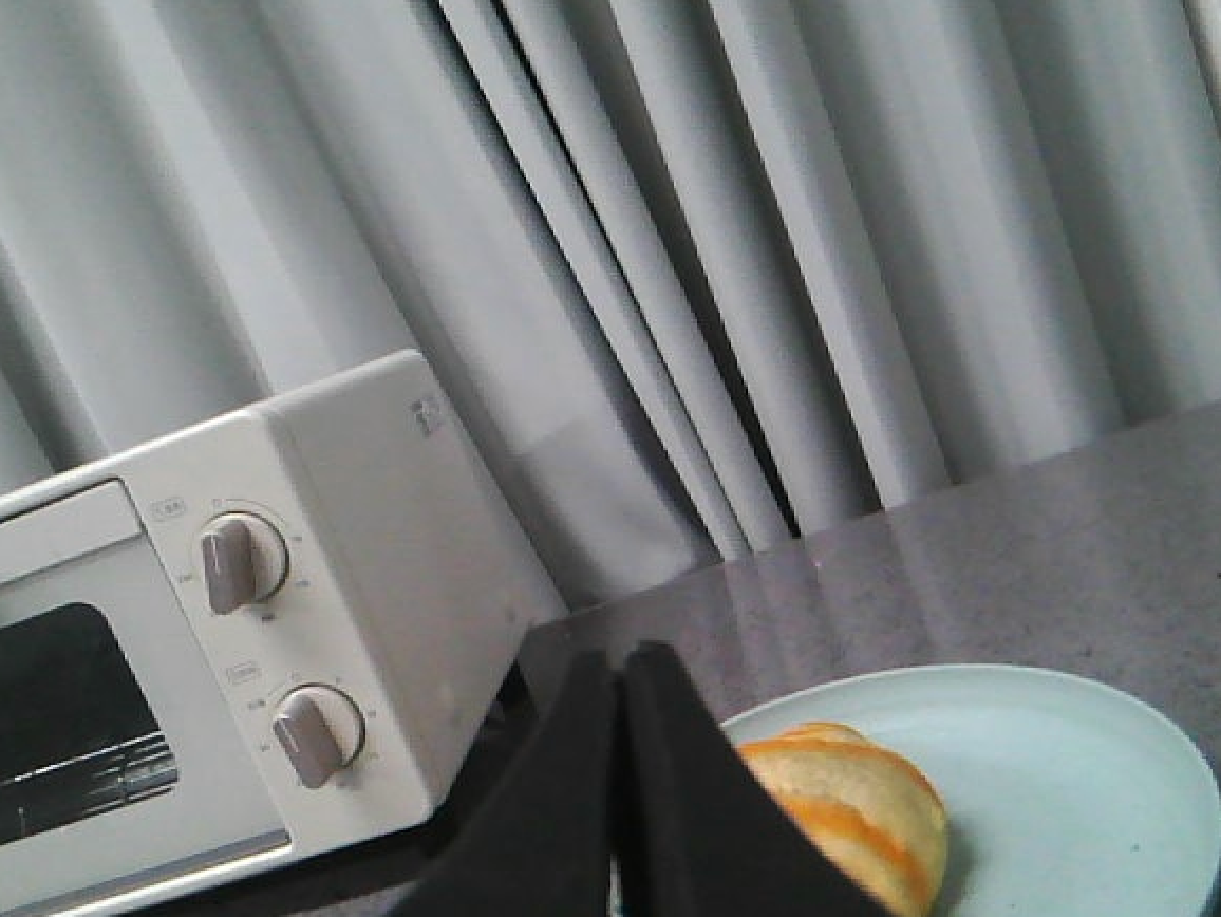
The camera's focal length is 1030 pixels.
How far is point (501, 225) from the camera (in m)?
0.694
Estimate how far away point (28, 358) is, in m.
0.749
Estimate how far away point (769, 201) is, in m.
0.672
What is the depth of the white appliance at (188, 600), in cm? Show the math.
True span ≈ 17.6 cm
Opposite edges: (135, 449), (282, 863)
Span in pixels = sqrt((282 - 135)^2 + (863 - 449)^2) = 439 px
Depth = focal length * true span / span in pixels = 1030 * 17.6 / 439 = 41.3 cm
